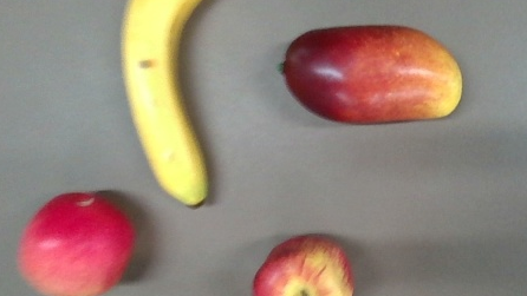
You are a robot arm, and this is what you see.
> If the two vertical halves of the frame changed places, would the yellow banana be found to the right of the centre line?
yes
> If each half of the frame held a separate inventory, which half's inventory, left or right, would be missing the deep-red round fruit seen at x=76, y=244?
right
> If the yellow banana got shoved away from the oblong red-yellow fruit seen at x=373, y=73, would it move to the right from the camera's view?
no
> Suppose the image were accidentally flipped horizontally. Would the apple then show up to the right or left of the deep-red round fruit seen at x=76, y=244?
left
